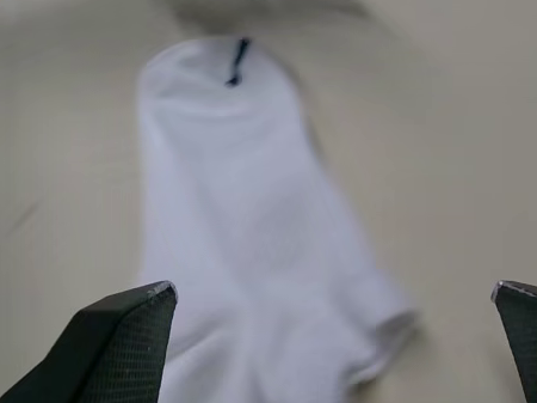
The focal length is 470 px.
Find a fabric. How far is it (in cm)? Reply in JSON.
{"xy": [290, 318], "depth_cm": 14.9}
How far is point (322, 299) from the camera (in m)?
0.15
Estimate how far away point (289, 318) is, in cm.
14.9
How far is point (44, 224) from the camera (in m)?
0.20
